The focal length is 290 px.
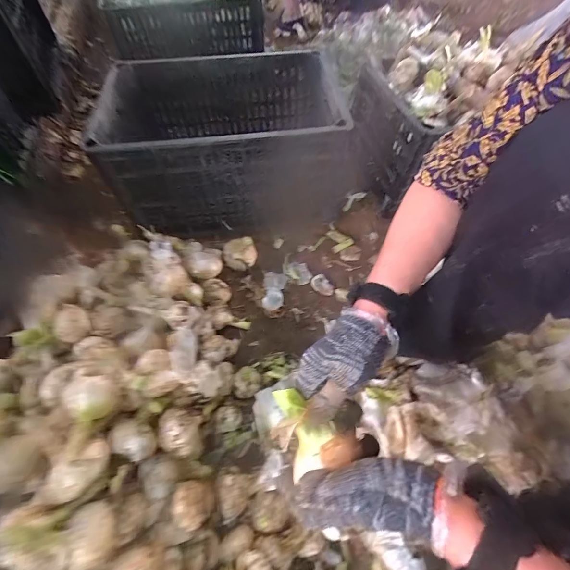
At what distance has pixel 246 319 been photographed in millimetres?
546

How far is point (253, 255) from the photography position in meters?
0.583

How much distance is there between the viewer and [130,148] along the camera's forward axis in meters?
0.442

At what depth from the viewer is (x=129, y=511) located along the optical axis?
337 millimetres

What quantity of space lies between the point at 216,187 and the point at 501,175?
44.9cm

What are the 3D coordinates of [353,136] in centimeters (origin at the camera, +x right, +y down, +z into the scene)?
(15.3, -33.2, 65.4)

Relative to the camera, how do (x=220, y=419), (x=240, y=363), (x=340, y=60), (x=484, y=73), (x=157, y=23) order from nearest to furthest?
(x=220, y=419), (x=240, y=363), (x=484, y=73), (x=157, y=23), (x=340, y=60)

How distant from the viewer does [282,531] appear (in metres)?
0.381

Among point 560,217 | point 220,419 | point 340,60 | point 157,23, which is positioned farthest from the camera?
point 340,60

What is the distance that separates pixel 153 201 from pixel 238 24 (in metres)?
0.537

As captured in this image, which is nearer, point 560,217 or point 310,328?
point 560,217

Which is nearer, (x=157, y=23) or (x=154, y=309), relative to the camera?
(x=154, y=309)

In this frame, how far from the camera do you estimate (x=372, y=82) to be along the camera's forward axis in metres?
0.655

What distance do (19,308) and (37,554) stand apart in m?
0.341

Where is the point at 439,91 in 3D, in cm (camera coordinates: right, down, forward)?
(27.1, -34.0, 51.3)

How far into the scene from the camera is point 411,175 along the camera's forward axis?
57.7 cm

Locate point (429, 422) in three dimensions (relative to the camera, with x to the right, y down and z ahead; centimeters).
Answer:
(20.4, 19.3, 41.1)

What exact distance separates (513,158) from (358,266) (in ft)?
1.287

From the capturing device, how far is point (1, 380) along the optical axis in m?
0.393

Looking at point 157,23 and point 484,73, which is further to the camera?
point 157,23

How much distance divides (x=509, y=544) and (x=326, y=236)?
53.0cm

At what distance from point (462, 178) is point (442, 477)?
270 mm

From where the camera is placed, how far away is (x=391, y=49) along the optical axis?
35.94 inches
